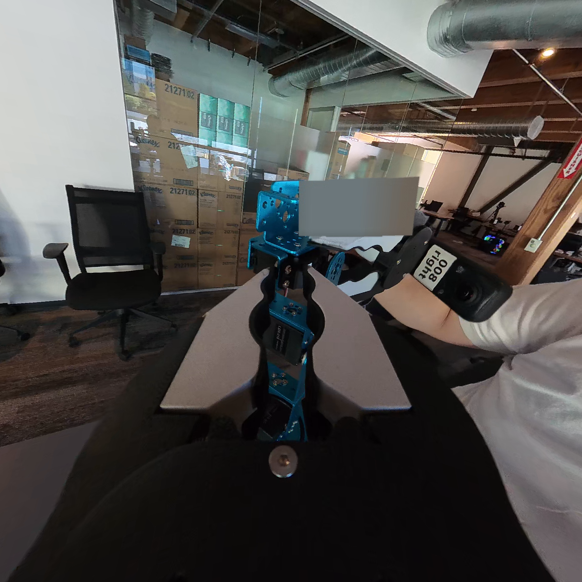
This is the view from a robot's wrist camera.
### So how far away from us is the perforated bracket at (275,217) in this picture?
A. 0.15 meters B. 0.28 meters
A.

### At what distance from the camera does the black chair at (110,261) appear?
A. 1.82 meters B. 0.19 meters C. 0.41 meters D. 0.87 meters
A.

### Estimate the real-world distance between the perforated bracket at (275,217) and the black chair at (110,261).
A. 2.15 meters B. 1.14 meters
A.

